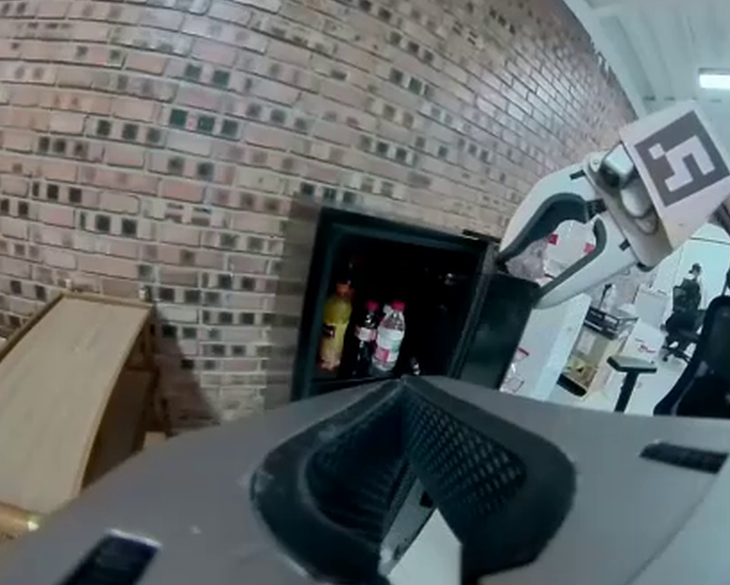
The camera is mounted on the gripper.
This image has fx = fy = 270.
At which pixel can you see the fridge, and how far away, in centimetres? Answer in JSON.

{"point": [390, 308], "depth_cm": 66.3}

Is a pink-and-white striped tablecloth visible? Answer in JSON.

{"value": false}

